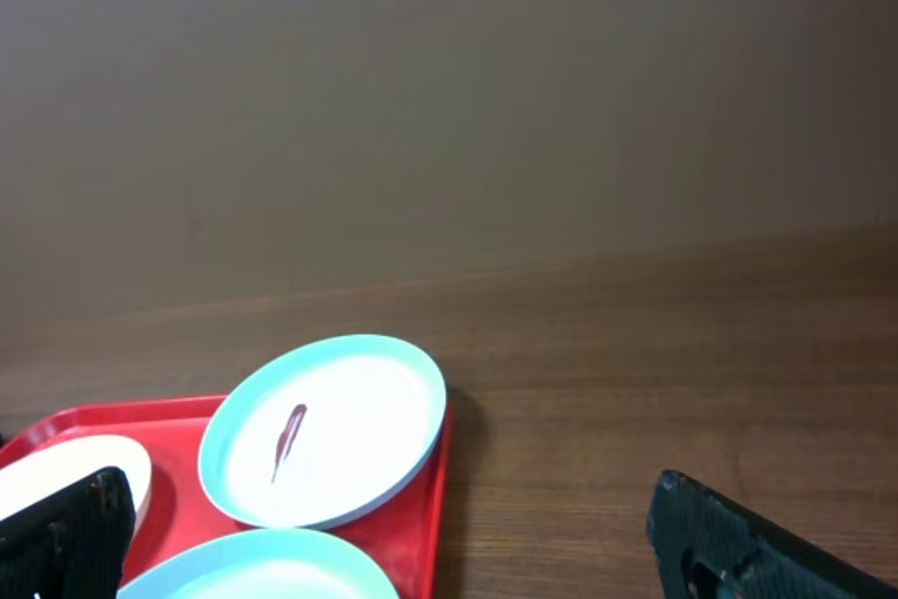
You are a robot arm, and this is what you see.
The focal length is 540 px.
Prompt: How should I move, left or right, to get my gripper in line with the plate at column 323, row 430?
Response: Left

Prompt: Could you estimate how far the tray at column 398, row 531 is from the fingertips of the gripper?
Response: Approximately 9.5 in

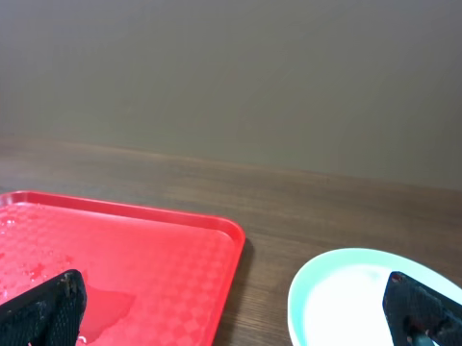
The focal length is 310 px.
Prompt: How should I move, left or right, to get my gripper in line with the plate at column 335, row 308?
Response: Right

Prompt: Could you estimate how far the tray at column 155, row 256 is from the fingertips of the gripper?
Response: Approximately 12.2 in

